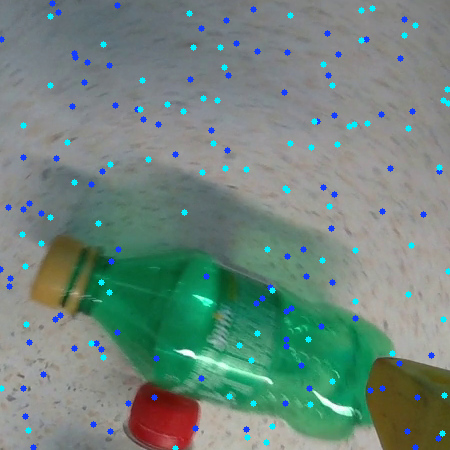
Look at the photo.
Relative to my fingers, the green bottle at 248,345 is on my right.
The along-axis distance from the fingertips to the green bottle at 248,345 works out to 4.5 cm.
